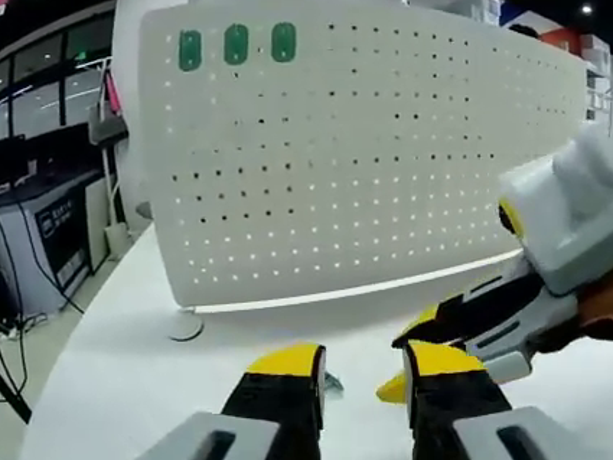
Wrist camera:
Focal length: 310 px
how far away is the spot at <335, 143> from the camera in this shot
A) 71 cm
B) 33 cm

B

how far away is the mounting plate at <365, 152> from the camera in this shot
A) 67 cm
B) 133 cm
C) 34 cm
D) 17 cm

C

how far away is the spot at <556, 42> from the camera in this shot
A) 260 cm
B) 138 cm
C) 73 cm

A

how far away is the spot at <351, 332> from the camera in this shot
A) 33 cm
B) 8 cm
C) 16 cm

A

